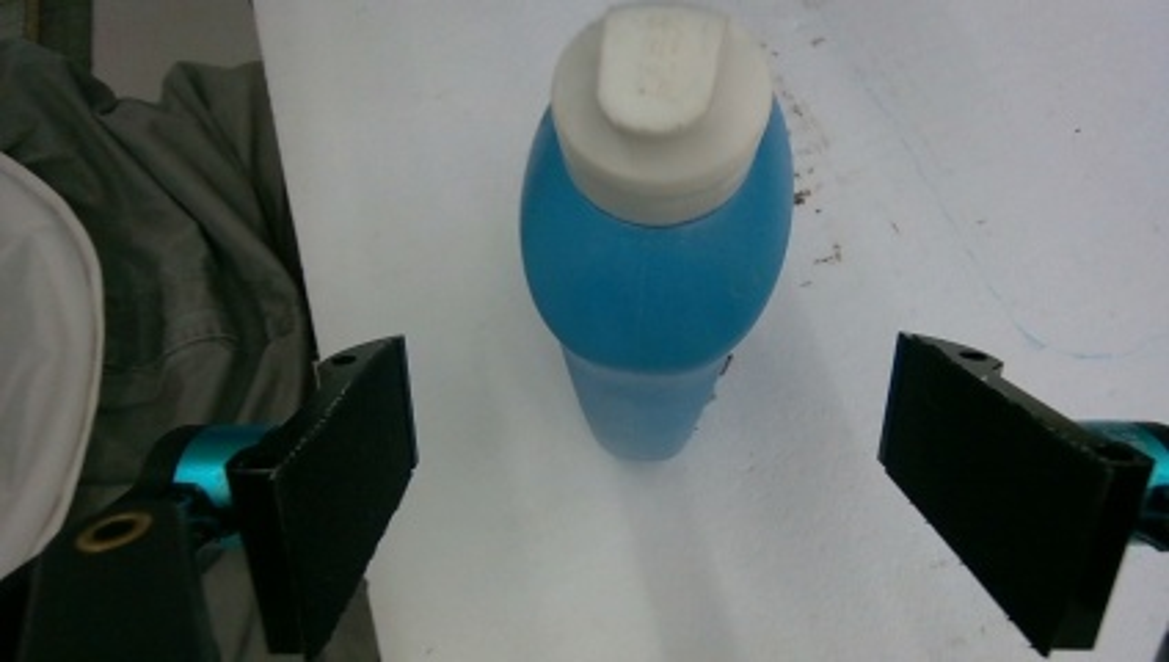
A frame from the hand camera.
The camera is ten inches above the table.
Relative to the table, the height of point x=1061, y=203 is zero inches.
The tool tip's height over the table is six inches.
